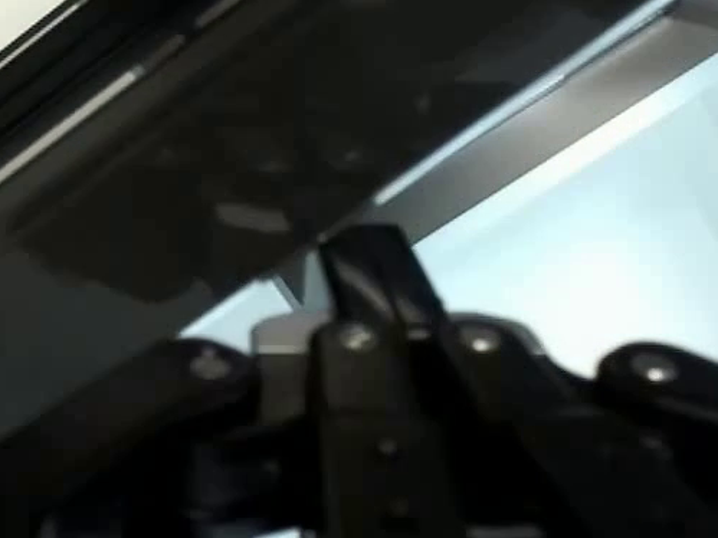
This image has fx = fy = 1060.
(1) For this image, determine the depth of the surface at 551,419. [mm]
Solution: 111 mm
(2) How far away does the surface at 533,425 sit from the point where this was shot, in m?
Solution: 0.109 m
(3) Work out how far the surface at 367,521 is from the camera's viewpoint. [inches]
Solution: 3.6 in
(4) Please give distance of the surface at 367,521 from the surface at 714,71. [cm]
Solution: 50.5 cm
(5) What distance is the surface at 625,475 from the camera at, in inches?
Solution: 4.0 in
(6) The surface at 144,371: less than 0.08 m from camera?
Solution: No
